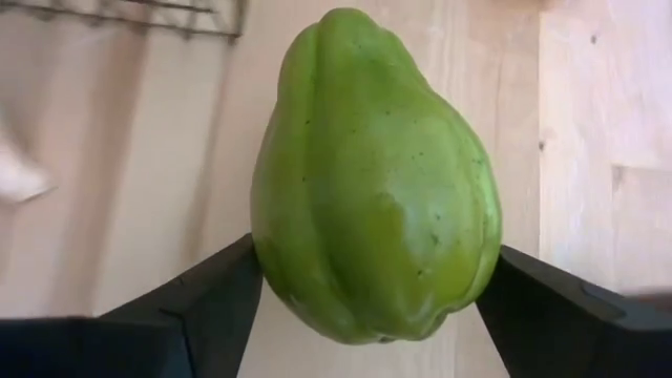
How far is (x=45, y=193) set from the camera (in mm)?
175

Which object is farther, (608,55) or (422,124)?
(608,55)

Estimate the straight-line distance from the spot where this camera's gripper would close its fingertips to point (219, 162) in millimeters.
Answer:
113

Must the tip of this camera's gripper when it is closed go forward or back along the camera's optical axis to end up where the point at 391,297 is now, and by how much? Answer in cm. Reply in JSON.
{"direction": "back", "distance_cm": 2.9}

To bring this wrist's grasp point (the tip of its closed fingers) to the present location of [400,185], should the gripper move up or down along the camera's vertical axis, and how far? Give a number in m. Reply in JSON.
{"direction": "up", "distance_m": 0.020}

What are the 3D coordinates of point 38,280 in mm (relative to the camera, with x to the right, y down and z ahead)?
(-151, 45, 168)

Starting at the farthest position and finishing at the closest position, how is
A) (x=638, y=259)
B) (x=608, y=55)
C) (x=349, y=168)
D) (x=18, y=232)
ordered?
1. (x=608, y=55)
2. (x=638, y=259)
3. (x=18, y=232)
4. (x=349, y=168)

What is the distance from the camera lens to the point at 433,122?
85 millimetres

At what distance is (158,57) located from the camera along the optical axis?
0.193 metres

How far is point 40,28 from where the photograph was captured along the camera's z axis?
0.624 ft

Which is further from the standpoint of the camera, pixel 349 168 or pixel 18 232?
pixel 18 232

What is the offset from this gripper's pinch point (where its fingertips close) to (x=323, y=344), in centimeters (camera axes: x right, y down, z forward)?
(-1.8, 6.1, 6.5)

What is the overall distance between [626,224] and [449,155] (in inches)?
7.36

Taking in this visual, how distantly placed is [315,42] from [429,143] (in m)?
0.047

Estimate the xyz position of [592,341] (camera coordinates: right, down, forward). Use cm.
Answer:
(4.5, 2.7, 6.0)

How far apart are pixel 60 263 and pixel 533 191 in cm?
26.0

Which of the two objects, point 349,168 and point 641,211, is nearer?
point 349,168

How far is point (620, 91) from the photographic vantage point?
0.215 m

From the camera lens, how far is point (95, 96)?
0.186 metres

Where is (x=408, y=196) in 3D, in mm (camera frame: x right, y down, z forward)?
(16, 1, 80)

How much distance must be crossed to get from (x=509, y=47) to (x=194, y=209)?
0.213 meters

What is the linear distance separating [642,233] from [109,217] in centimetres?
30.1

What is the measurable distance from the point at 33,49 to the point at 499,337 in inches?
10.33

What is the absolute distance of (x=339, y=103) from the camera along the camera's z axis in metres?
0.088

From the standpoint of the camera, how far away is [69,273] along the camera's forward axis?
17.0cm

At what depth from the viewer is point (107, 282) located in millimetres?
171

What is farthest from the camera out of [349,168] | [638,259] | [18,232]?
[638,259]
